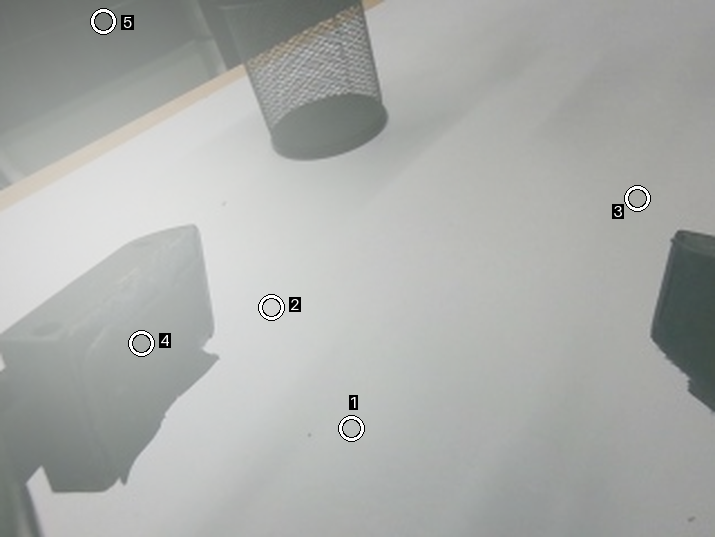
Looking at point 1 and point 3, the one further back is point 3.
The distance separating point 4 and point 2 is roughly 14.8 cm.
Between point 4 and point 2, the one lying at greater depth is point 2.
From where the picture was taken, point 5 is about 159.3 cm away.
